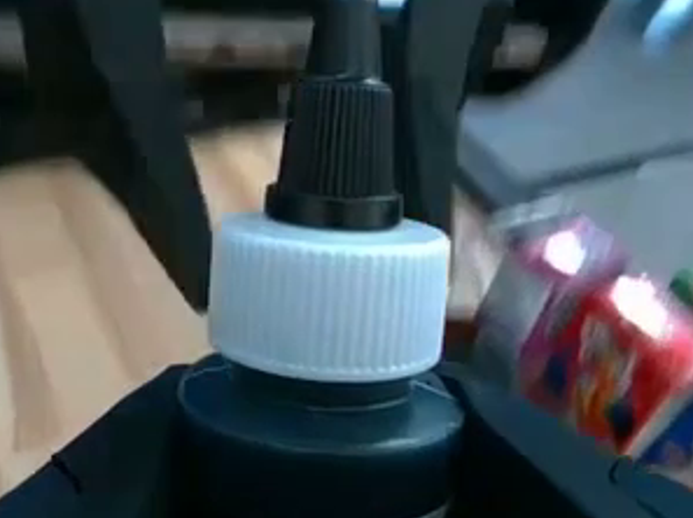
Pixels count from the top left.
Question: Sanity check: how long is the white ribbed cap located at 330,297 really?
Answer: roughly 2.7 cm

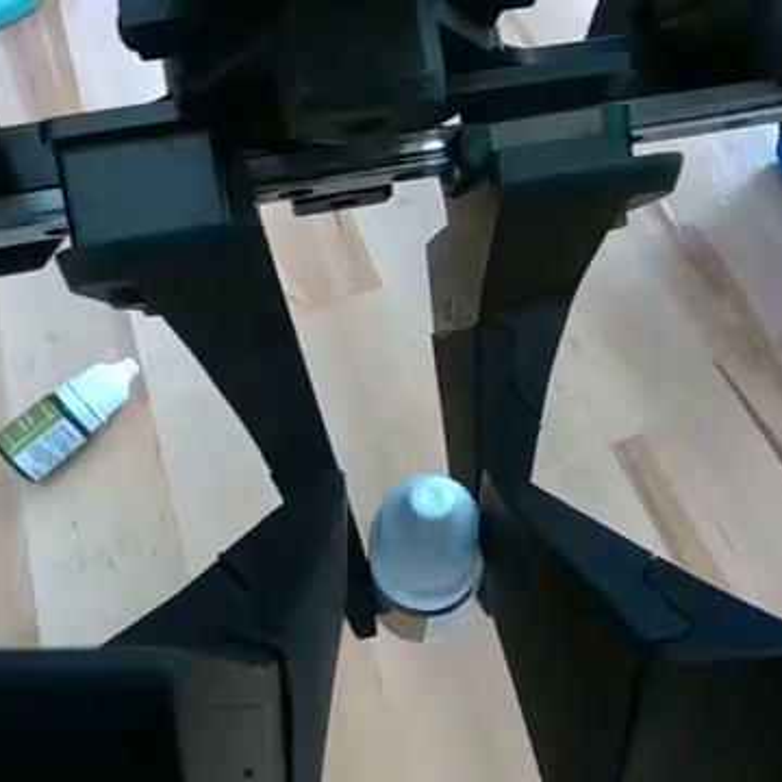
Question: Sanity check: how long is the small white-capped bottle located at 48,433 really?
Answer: roughly 4.7 cm

